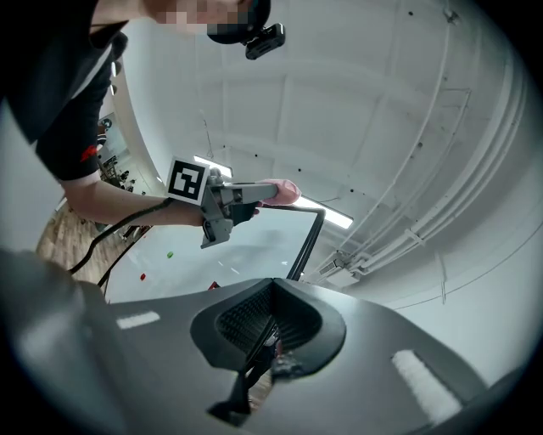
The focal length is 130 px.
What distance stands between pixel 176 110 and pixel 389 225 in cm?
553.6

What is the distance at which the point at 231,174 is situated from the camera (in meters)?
2.356

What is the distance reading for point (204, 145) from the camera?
11.646 ft

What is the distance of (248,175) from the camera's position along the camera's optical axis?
350.1 cm

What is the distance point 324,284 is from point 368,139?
5.202m

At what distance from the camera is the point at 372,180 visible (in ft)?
6.181

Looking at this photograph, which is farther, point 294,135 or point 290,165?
point 290,165

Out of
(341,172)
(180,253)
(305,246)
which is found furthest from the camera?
(341,172)

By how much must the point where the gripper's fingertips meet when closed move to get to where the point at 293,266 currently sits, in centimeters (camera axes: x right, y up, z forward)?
(4.9, -5.6, 13.9)

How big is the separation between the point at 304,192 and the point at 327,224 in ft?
3.120

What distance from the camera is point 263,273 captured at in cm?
25.4

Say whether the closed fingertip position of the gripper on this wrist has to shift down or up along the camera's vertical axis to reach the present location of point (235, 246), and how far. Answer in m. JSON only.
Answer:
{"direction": "down", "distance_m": 0.045}

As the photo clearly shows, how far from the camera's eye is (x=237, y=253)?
1.065ft

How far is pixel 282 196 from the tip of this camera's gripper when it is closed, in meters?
0.178

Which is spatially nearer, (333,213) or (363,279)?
(333,213)

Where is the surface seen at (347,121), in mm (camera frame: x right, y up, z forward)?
(1149, 1412, 1557)

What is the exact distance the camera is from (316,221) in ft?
1.078

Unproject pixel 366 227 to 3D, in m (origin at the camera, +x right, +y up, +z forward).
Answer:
(2.077, -0.328, 2.445)

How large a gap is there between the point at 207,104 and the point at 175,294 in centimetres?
407.8

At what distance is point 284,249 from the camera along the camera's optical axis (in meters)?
0.291

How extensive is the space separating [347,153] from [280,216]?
7.139ft

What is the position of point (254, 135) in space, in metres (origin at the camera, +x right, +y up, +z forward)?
(-0.421, 1.711, 2.575)

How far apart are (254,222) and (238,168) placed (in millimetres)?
3500

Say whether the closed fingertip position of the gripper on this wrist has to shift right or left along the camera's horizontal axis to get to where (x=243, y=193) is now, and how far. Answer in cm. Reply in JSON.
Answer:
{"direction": "left", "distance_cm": 4.7}

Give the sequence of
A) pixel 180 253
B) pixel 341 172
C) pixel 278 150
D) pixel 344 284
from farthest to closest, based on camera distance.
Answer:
pixel 344 284
pixel 278 150
pixel 341 172
pixel 180 253

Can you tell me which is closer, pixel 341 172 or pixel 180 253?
pixel 180 253

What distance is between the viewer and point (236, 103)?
2.223m
